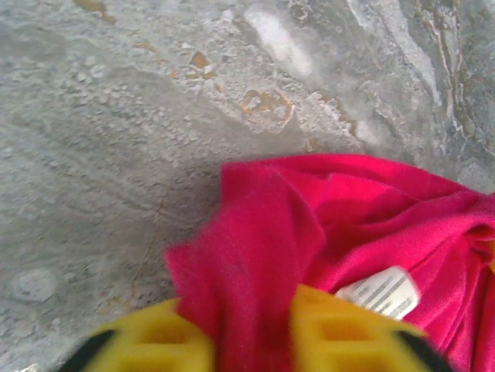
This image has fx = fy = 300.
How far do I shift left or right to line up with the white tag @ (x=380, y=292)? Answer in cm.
Right 4.4 cm
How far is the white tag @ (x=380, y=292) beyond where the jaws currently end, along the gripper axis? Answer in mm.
12 mm
